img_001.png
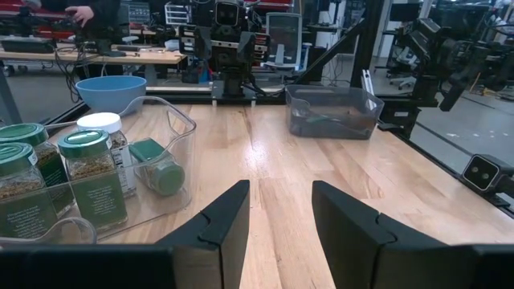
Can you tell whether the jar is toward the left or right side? left
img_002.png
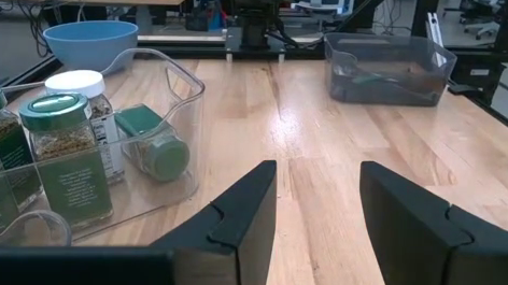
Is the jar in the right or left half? left
